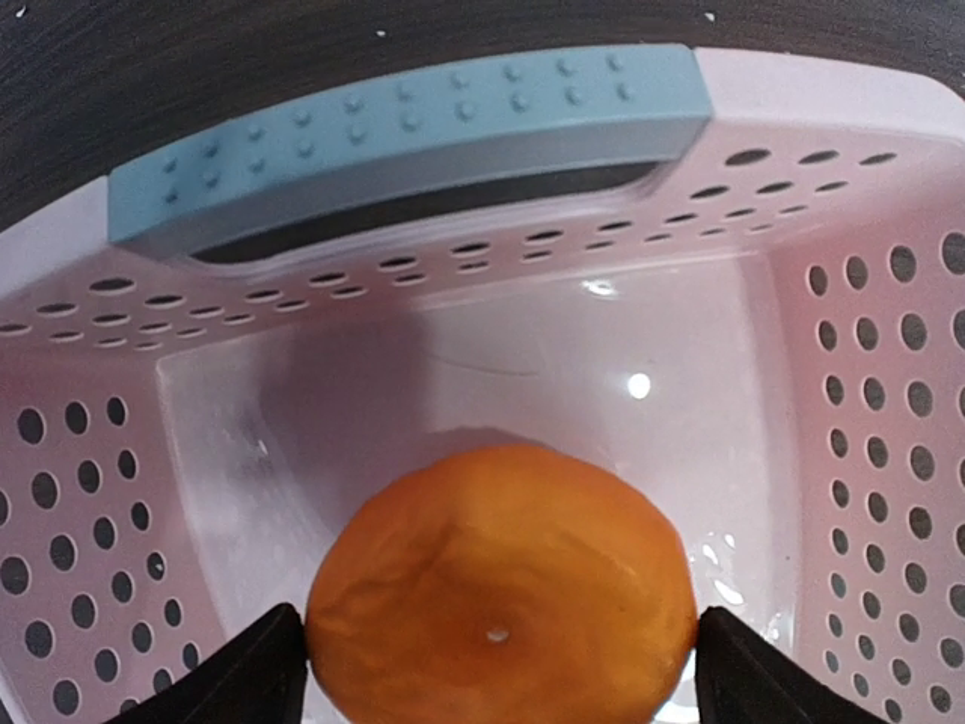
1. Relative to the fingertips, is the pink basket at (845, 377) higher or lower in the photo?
The pink basket at (845, 377) is higher in the photo.
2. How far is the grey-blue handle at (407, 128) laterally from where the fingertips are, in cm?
Roughly 1.1 centimetres left for the grey-blue handle at (407, 128).
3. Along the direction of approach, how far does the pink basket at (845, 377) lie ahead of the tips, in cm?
The pink basket at (845, 377) is 3.8 centimetres ahead.
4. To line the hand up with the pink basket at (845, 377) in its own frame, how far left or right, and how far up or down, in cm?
To line the gripper up with the pink basket at (845, 377) in its own frame, it should move 8.9 centimetres right and 4.1 centimetres up.
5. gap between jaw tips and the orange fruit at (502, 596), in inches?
0.7 inches away.
